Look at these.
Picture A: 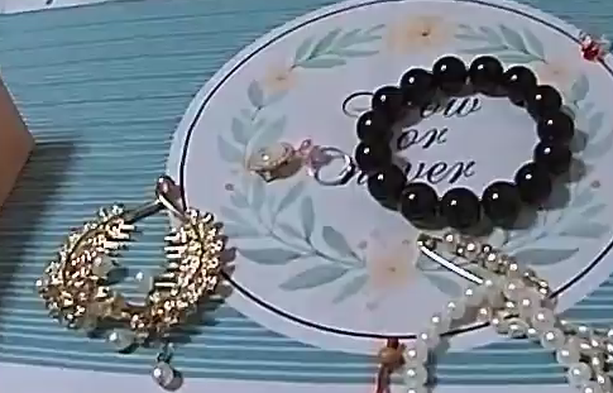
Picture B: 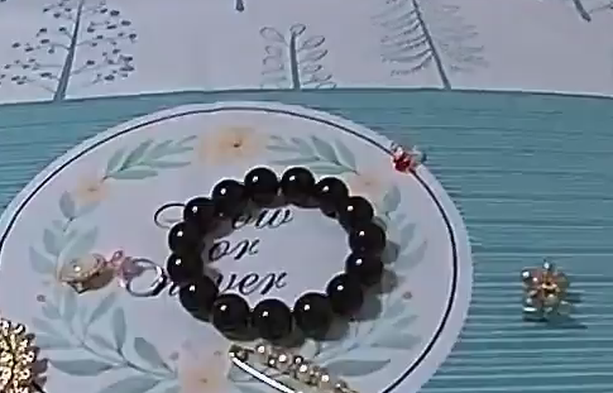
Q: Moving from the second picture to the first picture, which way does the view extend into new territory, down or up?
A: down
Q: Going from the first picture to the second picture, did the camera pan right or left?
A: right
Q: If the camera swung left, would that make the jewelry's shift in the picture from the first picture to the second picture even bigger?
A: no
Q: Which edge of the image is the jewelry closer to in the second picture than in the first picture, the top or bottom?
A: bottom
